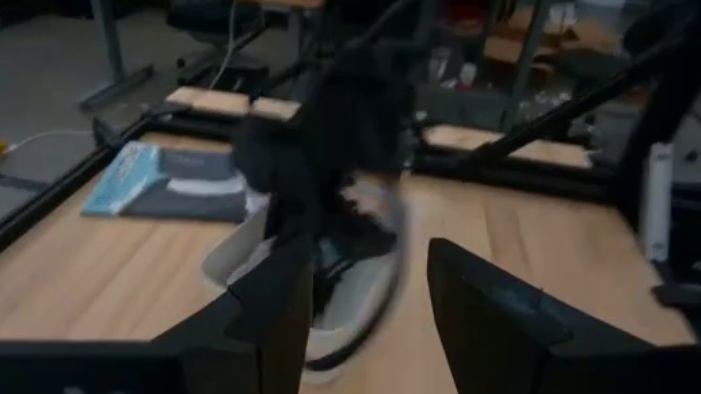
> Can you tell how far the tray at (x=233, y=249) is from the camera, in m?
Roughly 0.395m.
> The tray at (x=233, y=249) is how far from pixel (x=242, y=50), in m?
About 3.485m.
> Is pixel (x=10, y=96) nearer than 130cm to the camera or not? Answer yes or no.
No.
